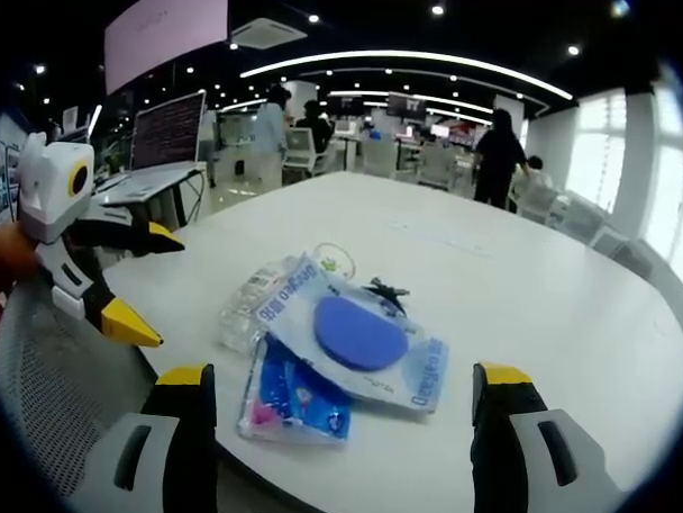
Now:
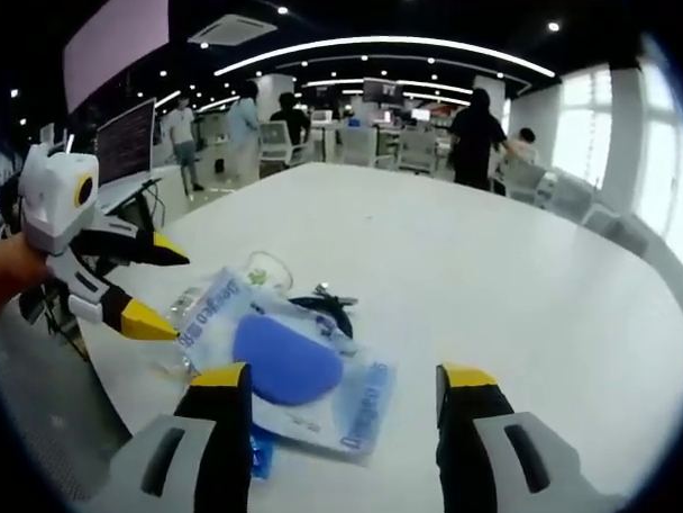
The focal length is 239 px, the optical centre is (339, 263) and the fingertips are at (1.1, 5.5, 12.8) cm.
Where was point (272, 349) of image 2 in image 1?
[350, 324]
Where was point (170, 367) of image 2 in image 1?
[234, 344]
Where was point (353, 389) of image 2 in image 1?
[417, 359]
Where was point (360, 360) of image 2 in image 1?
[420, 336]
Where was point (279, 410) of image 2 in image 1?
[358, 375]
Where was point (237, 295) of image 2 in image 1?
[315, 278]
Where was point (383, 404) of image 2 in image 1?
[442, 370]
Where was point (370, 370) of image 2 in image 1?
[429, 344]
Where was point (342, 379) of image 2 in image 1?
[408, 351]
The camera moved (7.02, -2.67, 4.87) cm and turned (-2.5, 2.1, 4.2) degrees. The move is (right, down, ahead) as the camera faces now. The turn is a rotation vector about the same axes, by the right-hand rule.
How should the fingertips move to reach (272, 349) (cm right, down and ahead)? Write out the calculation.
Same point in image 1: (350, 324)
Lens distortion: too large to triangulate
Estimated depth ~ 20.8 cm
Right of the camera ~ -6.3 cm
Down from the camera ~ 8.1 cm
Offset = (right, down, depth) - fingertips = (-6.3, 8.1, 20.8) - (1.1, 5.5, 12.8) = (-7.4, 2.6, 8.0) cm
If I closed now, would that point be between the fingertips? no
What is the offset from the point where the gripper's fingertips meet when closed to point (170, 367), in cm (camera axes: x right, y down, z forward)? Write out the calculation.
Same point in image 1: (234, 344)
Lens distortion: too large to triangulate
Estimated depth ~ 20.5 cm
Right of the camera ~ -19.6 cm
Down from the camera ~ 12.0 cm
Offset = (right, down, depth) - fingertips = (-19.6, 12.0, 20.5) - (1.1, 5.5, 12.8) = (-20.7, 6.5, 7.7) cm
If I closed now, would that point be between the fingertips? no
